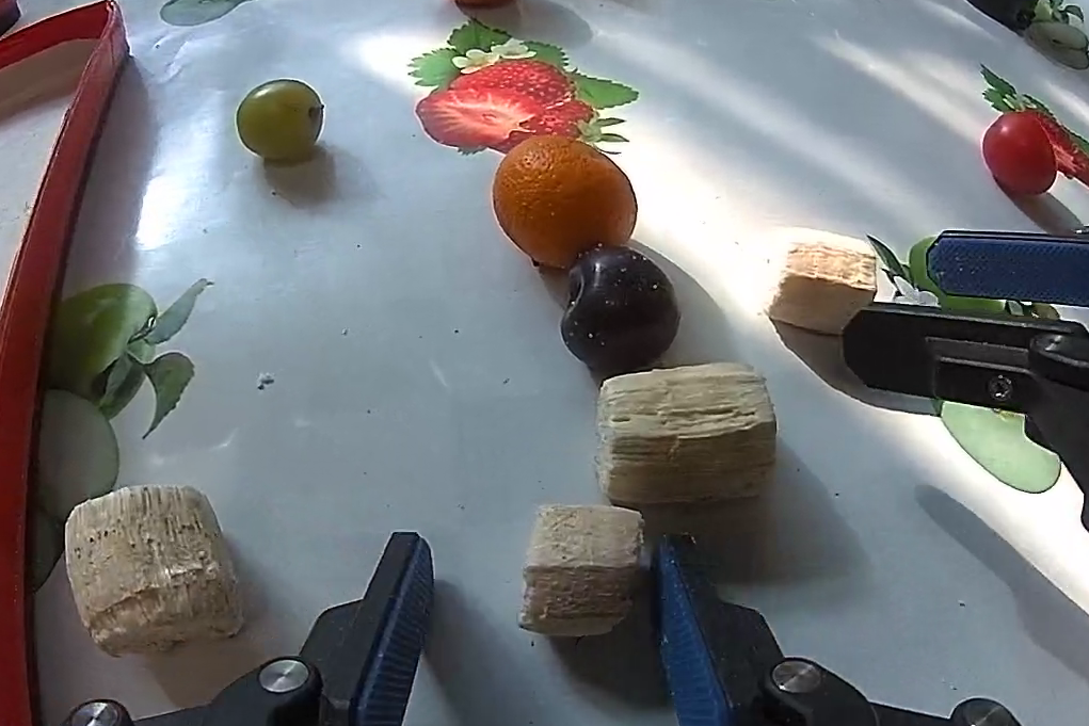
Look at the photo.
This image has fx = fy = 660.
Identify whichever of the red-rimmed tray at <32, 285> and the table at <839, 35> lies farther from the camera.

the table

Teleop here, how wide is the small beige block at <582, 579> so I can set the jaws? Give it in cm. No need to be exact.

~2 centimeters

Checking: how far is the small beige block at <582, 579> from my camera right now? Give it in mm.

~107 millimeters

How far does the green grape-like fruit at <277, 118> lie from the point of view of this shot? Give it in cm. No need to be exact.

~17 centimeters

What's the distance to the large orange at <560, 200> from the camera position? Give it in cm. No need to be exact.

~15 centimeters

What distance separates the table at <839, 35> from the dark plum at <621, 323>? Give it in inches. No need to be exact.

~9 inches

